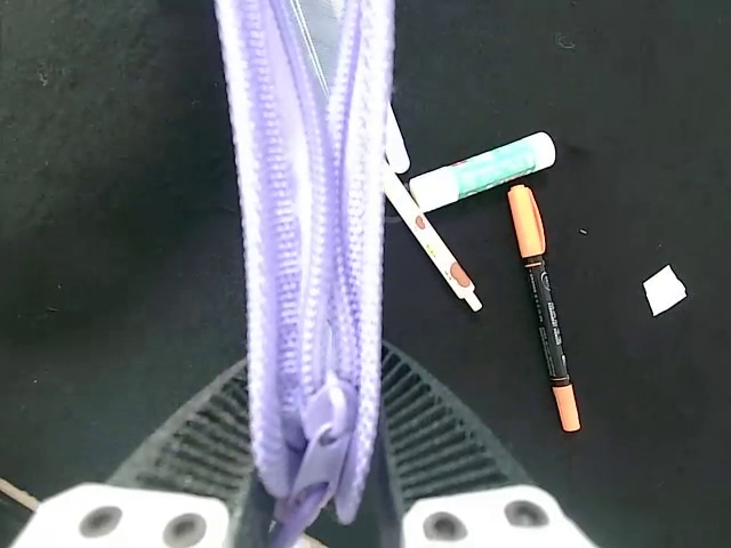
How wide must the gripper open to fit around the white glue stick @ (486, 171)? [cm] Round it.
2
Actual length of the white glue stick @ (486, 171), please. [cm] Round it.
8
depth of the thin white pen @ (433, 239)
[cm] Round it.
28
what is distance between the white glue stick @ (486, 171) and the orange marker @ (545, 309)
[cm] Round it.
8
